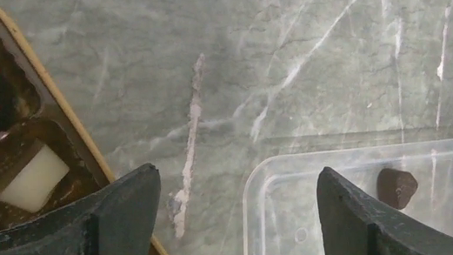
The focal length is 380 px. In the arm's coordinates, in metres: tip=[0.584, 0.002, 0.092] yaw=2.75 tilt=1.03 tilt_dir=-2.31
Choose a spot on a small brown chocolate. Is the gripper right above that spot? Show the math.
Small brown chocolate: pixel (396, 181)
Going straight down, the gripper lands at: (178, 162)
Offset right in the picture ≈ 0.167 m
Offset up in the picture ≈ -0.016 m
Picture right, in the arm's axes = (cos(yaw), sin(yaw)) = (cos(2.75), sin(2.75)) = (-0.924, 0.382)
Picture up, in the arm's axes = (-sin(yaw), cos(yaw)) = (-0.382, -0.924)
Move = offset right * picture right + offset up * picture up = 0.167 * (-0.924, 0.382) + (-0.016) * (-0.382, -0.924) = (-0.148, 0.079) m
New position = tip + move = (0.584, 0.002) + (-0.148, 0.079) = (0.436, 0.081) m
Length of the move = sqrt((-0.148)^2 + 0.079^2) = 0.168 m
Lined up (within 0.02 m)? 0.168 >= 0.02, so no
